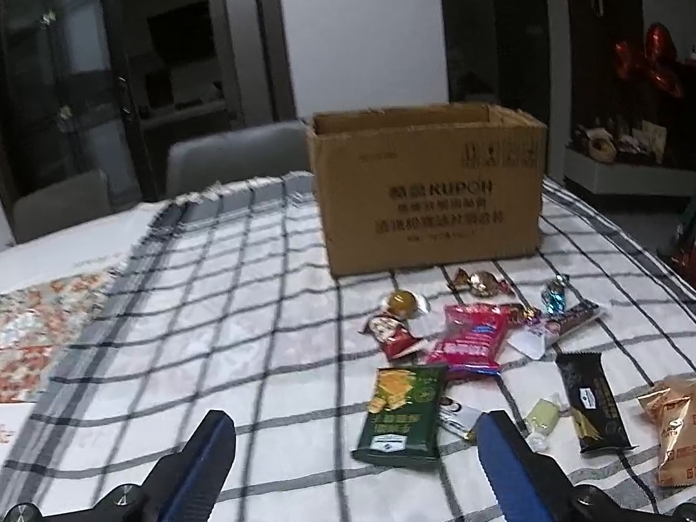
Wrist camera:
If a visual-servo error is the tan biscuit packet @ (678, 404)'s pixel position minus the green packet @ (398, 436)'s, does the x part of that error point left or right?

right

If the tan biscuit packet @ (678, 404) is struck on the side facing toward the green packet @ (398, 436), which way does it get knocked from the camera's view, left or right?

right

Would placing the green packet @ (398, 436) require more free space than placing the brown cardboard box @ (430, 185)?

no

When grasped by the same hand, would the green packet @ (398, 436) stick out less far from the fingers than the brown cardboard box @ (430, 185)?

yes

